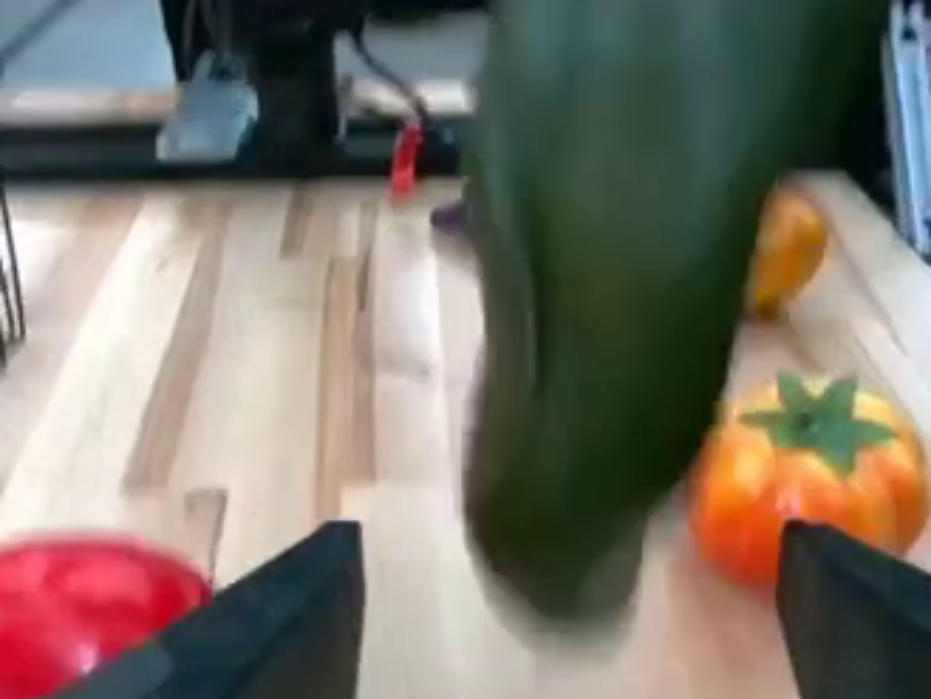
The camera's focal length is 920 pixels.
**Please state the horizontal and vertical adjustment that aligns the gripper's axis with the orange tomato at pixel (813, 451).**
Aligning the claw with the orange tomato at pixel (813, 451) in the end effector's frame takes 9.2 cm to the right and 6.0 cm down.

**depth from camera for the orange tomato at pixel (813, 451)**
The orange tomato at pixel (813, 451) sits about 29.2 cm away.

